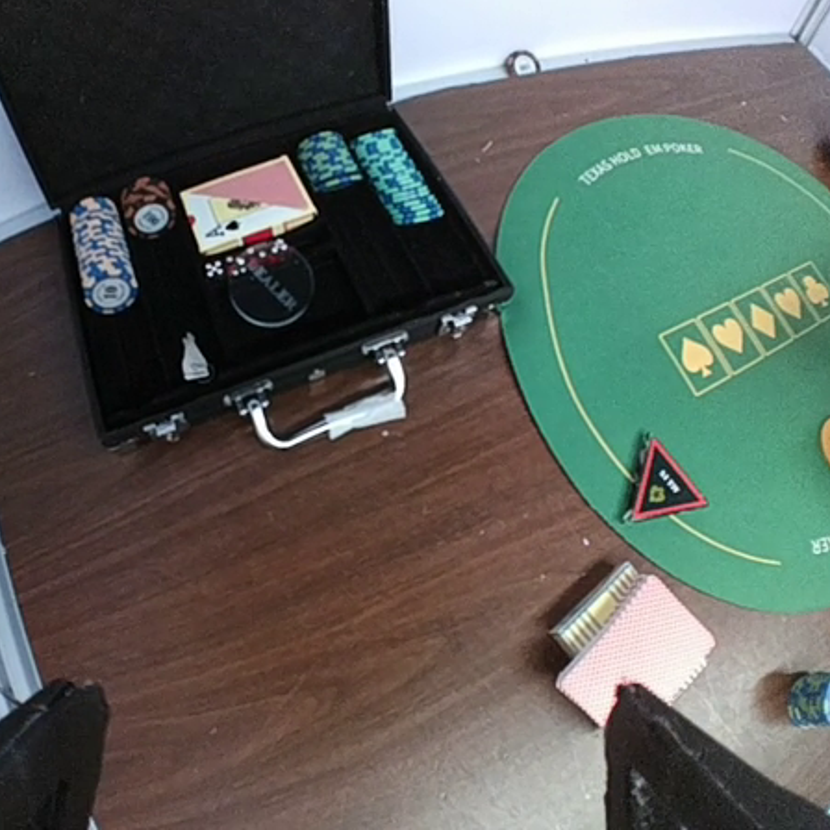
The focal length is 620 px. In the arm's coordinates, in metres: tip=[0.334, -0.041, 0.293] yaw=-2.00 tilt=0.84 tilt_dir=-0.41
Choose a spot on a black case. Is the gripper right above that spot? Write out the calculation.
Black case: pixel (178, 62)
Where the gripper would land: (355, 682)
Gap right in the image ≈ -0.127 m
Gap up in the image ≈ 0.397 m
Image right, in the arm's axes = (cos(yaw), sin(yaw)) = (cos(-2.00), sin(-2.00)) = (-0.416, -0.909)
Image up, in the arm's axes = (-sin(yaw), cos(yaw)) = (0.909, -0.416)
Move = gap right * image right + gap up * image up = -0.127 * (-0.416, -0.909) + 0.397 * (0.909, -0.416) = (0.414, -0.050) m
New position = tip + move = (0.334, -0.041) + (0.414, -0.050) = (0.748, -0.091) m
Length of the move = sqrt(0.414^2 + (-0.050)^2) = 0.417 m
Lined up (within 0.02 m)? 0.417 >= 0.02, so no
